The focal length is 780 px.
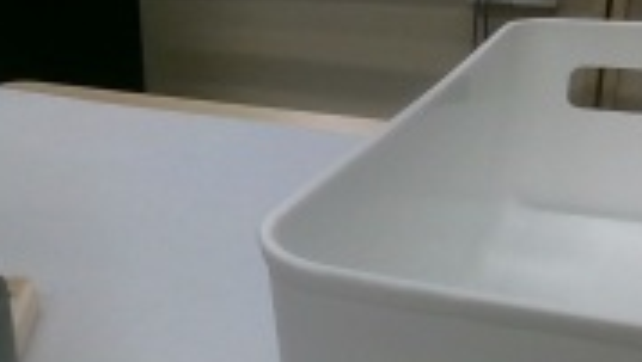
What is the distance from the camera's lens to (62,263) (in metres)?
0.364

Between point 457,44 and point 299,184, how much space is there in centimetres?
122.4

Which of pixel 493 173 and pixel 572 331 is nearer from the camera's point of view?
pixel 572 331

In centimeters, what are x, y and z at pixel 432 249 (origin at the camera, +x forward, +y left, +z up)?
(28.0, -4.0, -2.5)

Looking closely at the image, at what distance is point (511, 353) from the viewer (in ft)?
0.432

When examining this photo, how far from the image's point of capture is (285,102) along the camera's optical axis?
5.983 ft

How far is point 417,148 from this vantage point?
0.249 m

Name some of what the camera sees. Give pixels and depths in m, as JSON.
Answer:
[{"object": "empty white bin", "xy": [500, 360], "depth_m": 0.133}]

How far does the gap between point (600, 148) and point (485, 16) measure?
3.978 ft

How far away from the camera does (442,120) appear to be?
27.0cm

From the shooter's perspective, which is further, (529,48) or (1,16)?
(1,16)

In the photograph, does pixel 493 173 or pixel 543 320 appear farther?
pixel 493 173

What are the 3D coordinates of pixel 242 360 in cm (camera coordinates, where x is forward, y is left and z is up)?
(28.4, 2.9, -6.6)

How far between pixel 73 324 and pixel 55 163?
0.205 metres

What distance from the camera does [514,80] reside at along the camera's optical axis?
1.198 feet

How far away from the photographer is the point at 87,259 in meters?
0.365

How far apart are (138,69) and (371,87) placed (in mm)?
496

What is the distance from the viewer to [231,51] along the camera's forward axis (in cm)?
183.7
